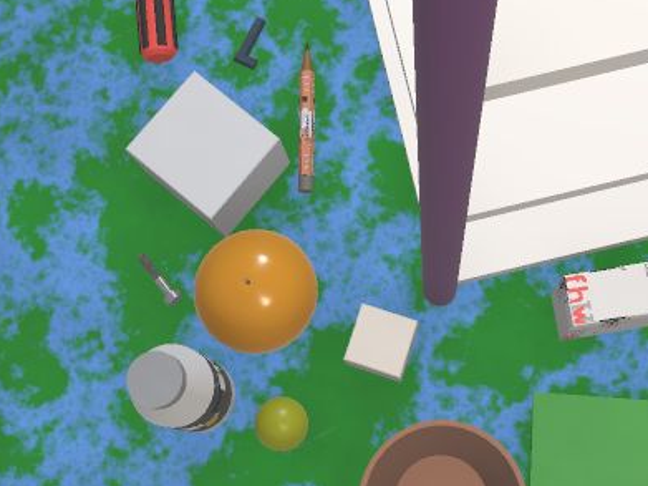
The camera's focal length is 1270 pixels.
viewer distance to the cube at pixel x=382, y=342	77.9 cm
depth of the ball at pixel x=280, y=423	77.8 cm
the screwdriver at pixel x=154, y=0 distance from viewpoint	84.3 cm
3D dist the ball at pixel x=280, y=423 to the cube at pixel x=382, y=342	7.8 cm
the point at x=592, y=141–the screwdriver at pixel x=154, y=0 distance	36.0 cm
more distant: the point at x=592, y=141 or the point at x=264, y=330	the point at x=264, y=330
